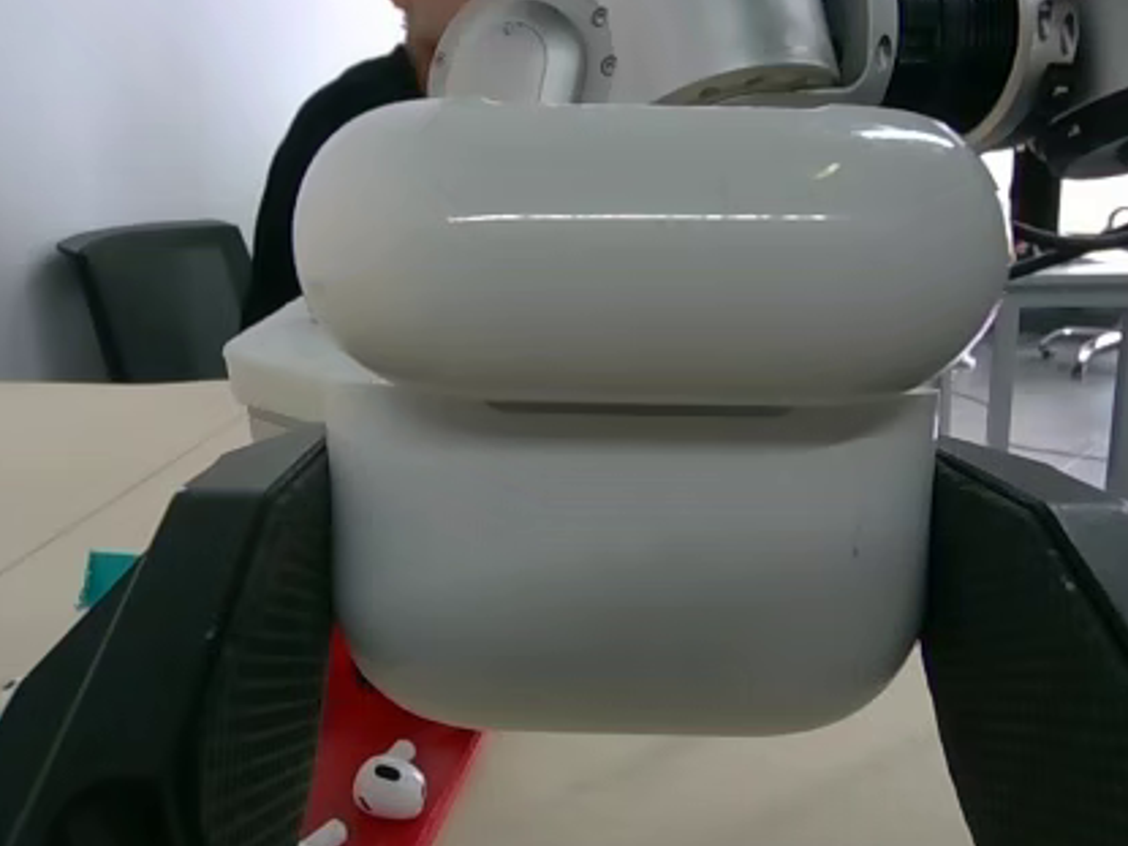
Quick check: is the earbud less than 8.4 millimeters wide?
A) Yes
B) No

B)

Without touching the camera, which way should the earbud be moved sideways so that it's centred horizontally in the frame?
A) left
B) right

B)

